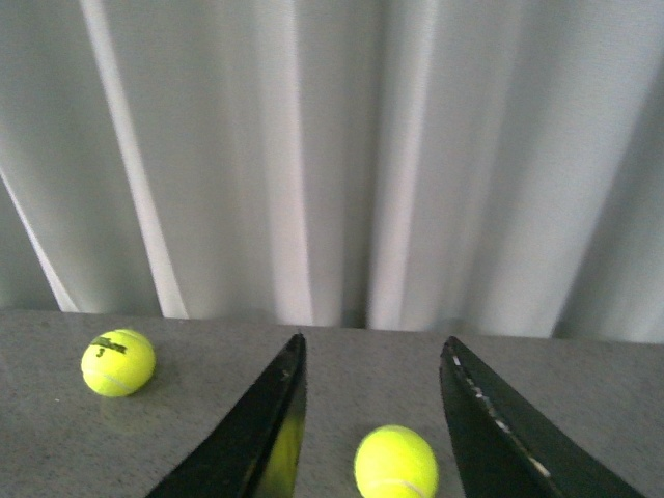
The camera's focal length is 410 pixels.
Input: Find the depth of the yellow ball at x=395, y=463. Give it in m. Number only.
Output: 0.315
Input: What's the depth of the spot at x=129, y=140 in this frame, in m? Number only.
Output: 0.402
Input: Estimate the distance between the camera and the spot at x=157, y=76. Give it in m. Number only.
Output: 0.380
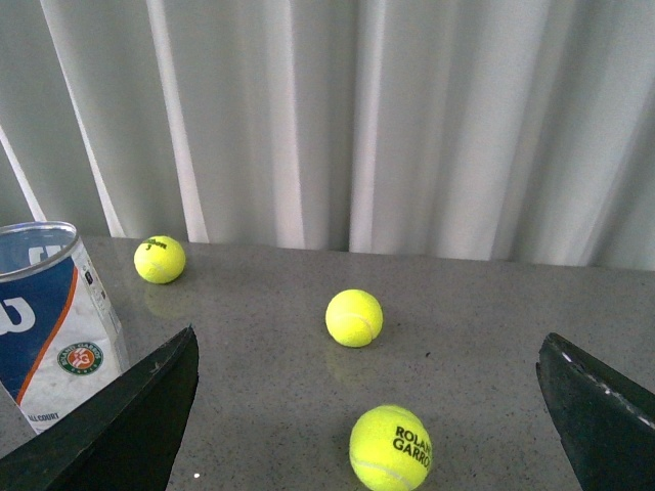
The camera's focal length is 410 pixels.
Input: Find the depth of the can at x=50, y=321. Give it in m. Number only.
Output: 0.260
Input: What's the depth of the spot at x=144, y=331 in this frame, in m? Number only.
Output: 0.506
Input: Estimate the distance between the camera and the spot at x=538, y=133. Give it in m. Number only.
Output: 0.589
